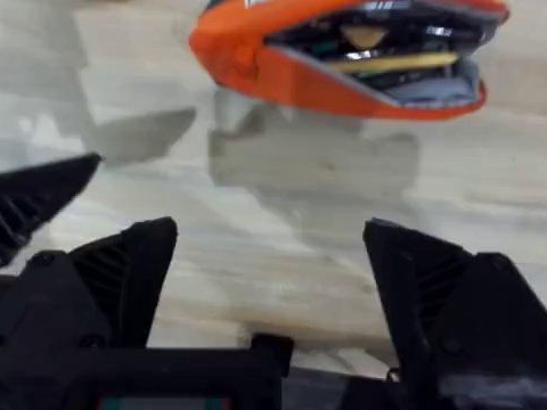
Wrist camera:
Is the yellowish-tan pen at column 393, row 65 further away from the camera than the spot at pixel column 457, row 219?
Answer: No
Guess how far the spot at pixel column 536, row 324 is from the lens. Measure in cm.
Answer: 10.3 cm or so.
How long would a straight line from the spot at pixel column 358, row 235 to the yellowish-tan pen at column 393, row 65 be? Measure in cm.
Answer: That's roughly 16.8 cm.
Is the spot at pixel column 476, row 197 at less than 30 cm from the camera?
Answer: No
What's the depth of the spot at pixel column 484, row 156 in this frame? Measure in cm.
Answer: It's 39.0 cm away.
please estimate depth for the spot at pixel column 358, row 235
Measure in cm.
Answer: I'd estimate 42.1 cm.
